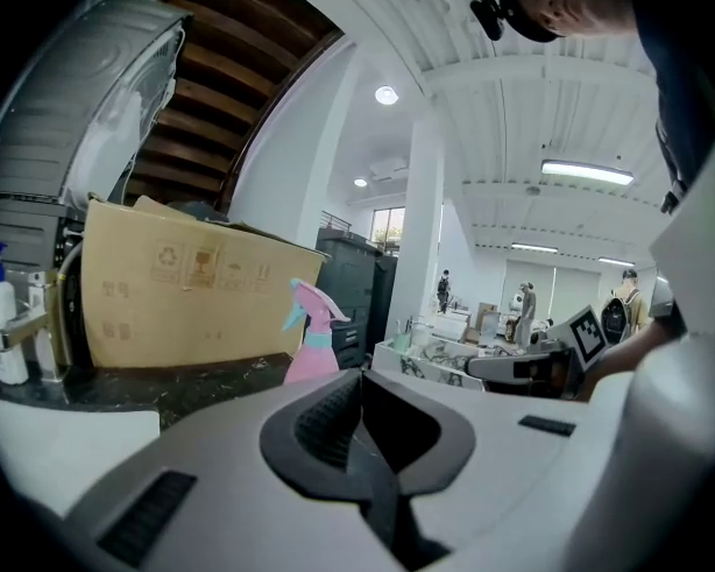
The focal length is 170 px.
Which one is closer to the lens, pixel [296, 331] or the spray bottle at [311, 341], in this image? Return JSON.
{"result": "spray bottle at [311, 341]"}
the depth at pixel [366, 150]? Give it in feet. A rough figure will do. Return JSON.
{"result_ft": 14}
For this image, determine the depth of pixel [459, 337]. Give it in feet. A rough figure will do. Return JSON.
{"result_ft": 4}
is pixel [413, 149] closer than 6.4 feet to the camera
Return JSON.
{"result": true}
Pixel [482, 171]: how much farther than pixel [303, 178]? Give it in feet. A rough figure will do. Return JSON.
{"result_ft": 4}
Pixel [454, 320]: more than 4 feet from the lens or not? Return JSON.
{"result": true}
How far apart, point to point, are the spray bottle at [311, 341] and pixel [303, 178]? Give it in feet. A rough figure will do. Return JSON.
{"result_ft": 2}
